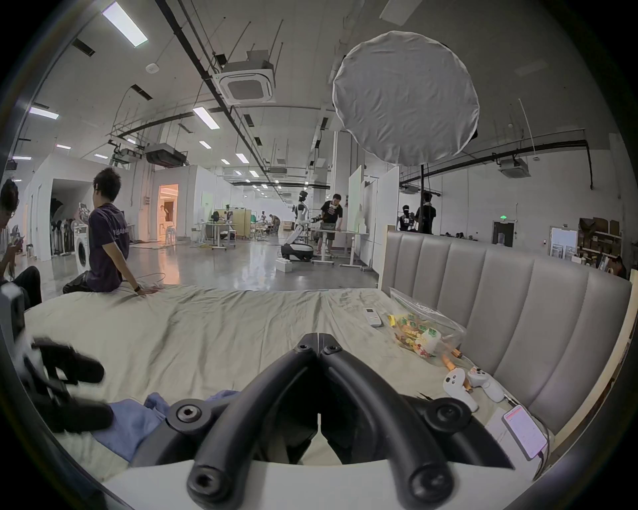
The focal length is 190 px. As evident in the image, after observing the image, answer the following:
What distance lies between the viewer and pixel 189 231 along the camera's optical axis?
578.1cm

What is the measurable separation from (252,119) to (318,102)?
8.336 ft

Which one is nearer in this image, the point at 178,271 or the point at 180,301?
the point at 180,301

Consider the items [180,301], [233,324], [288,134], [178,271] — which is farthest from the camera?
[288,134]

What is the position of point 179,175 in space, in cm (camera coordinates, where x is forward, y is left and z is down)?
(541.9, 527.0, -299.3)

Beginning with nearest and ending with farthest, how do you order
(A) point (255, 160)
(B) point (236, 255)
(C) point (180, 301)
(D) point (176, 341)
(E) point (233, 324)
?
(D) point (176, 341) → (E) point (233, 324) → (C) point (180, 301) → (B) point (236, 255) → (A) point (255, 160)

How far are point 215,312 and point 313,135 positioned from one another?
24.165ft

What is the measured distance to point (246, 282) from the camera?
2.630 m

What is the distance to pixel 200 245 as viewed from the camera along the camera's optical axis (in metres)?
5.106

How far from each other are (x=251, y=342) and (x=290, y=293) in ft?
1.507

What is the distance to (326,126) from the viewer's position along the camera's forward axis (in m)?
5.696

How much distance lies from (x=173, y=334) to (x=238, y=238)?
6640 millimetres

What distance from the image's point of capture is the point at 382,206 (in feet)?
9.888

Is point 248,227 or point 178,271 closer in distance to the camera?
point 178,271

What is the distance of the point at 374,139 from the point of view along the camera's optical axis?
989mm

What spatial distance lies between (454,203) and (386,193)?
21.245 feet

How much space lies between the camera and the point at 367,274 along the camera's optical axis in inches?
133.41

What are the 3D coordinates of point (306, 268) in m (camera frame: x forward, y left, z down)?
(3.592, 0.245, 0.255)

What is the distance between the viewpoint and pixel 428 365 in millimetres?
422

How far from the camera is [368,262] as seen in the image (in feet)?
12.249

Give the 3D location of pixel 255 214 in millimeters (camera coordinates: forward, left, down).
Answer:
(6825, 2428, -1557)

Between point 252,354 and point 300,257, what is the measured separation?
3589mm

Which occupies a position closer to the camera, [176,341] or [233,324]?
[176,341]
